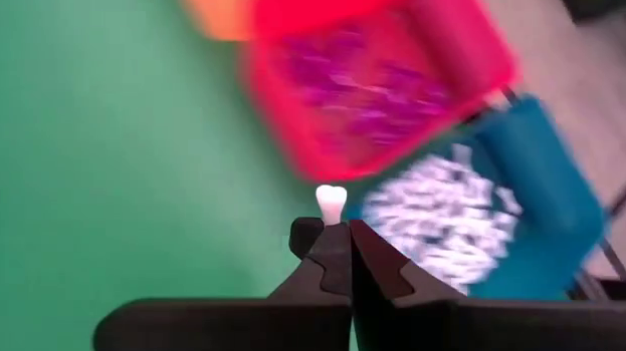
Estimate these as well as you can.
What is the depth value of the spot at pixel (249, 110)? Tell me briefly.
24.3 centimetres from the camera.
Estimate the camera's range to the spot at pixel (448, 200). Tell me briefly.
The depth is 26.6 centimetres.
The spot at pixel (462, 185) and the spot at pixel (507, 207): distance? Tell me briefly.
Approximately 5.4 centimetres.
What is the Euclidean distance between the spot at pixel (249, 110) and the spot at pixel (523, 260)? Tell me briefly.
The distance is about 25.2 centimetres.
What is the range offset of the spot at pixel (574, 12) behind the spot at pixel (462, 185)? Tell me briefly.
That's about 150.7 centimetres.
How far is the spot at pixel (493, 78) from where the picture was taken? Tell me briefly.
About 26.2 centimetres.
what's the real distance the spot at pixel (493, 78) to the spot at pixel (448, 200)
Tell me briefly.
That's roughly 10.6 centimetres.
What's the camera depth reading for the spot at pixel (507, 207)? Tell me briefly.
Its depth is about 28.8 centimetres.
